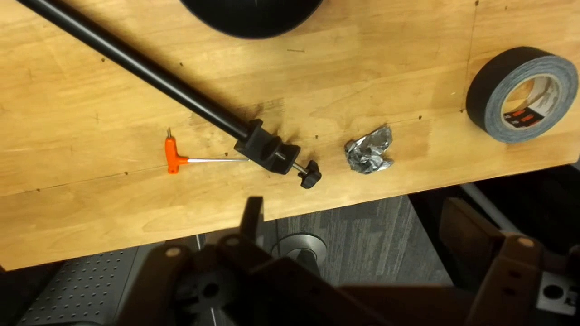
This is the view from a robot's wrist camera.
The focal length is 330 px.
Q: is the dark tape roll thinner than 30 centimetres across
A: Yes.
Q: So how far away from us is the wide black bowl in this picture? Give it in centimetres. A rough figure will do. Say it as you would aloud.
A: Thirty-seven centimetres.
